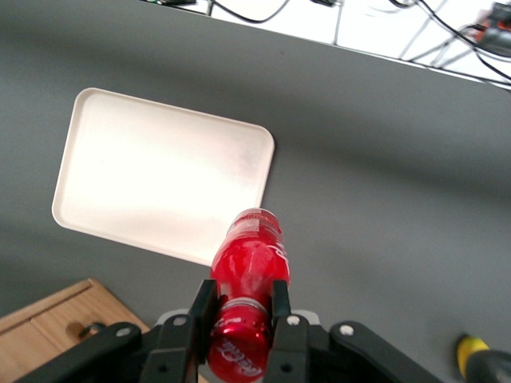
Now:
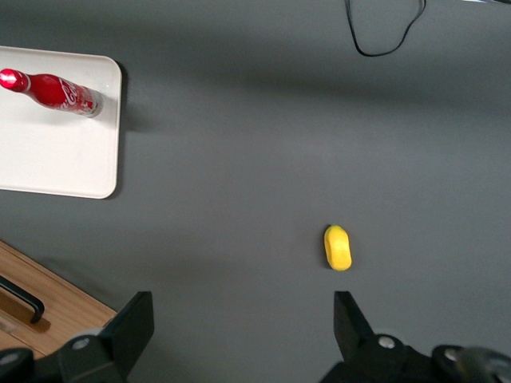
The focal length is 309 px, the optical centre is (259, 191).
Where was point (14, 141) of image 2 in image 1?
[148, 196]
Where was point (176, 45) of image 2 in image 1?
[334, 125]
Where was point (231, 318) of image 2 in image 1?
out of view
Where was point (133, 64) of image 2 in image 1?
[286, 137]
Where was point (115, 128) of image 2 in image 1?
[255, 198]
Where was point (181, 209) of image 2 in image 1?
[310, 293]
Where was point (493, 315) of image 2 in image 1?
out of view
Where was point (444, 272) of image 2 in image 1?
out of view
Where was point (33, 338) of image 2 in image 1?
out of view
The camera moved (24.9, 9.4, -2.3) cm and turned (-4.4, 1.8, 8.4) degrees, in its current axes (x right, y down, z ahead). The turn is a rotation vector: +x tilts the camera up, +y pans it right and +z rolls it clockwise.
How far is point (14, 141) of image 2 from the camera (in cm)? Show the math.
In image 1: (148, 196)
Lens distortion: small
Without the rotation = (148, 196) rotated by (4.4, -1.8, -8.4) degrees = (137, 189)
Shift in x = 137 - 14 = 123 px
Pixels from centre = 137 - 259 = -122 px
Depth = (focal length * move right - pixels from centre * move ahead) / shift = (309 * 24.9 - (-122) * (-2.3)) / 123 = (7694.1 - 280.6) / 123 = 7413.5 / 123 = 60.3 cm
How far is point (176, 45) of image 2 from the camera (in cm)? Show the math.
In image 1: (334, 125)
Lens distortion: small
Without the rotation = (334, 125) rotated by (4.4, -1.8, -8.4) degrees = (313, 91)
Shift in x = 313 - 176 = 137 px
Pixels from centre = 313 - 259 = 54 px
Depth = (focal length * move right - pixels from centre * move ahead) / shift = (309 * 24.9 - 54 * (-2.3)) / 137 = (7694.1 - (-124.2)) / 137 = 7818.3 / 137 = 57.1 cm
